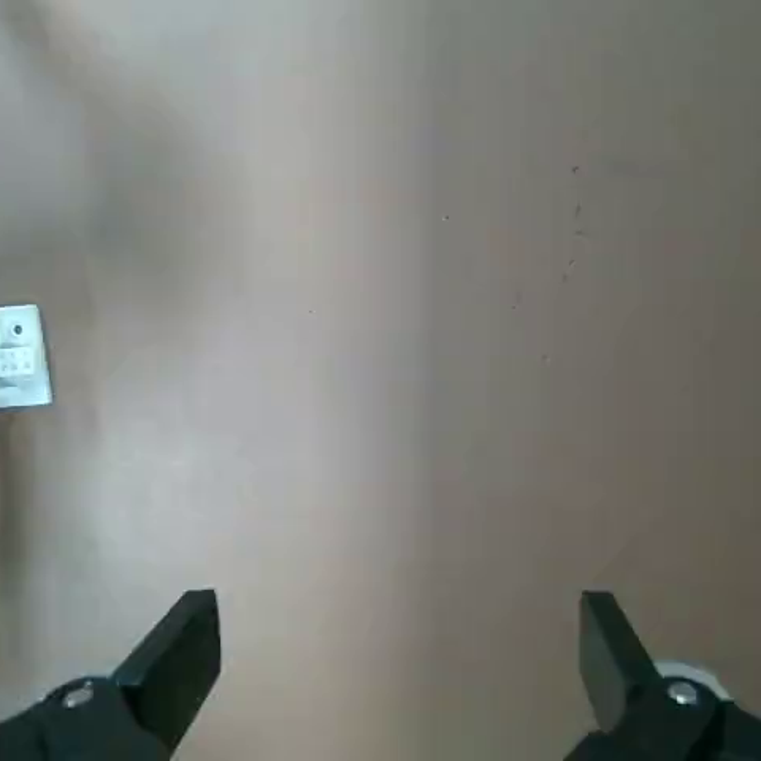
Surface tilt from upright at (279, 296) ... 90 deg
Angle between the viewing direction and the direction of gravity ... 11 deg
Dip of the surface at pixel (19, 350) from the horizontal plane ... 8 deg
